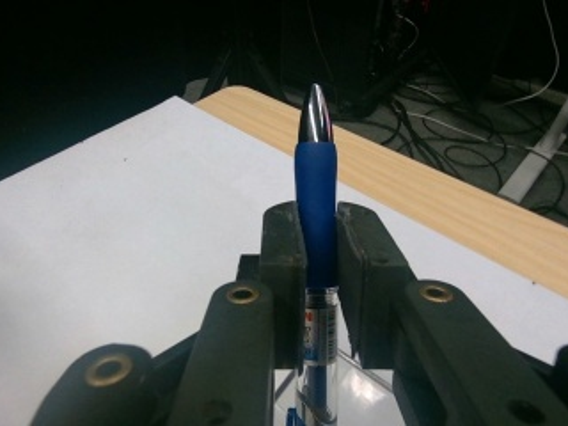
blue pen in frame: Yep.
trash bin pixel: No trash bin in this image.
